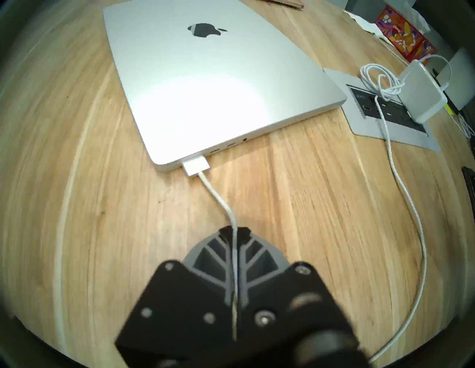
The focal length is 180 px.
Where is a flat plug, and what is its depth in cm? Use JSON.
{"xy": [195, 166], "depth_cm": 13.2}
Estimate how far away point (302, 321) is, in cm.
5.1
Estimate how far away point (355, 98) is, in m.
0.230
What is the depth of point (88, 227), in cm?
11.1
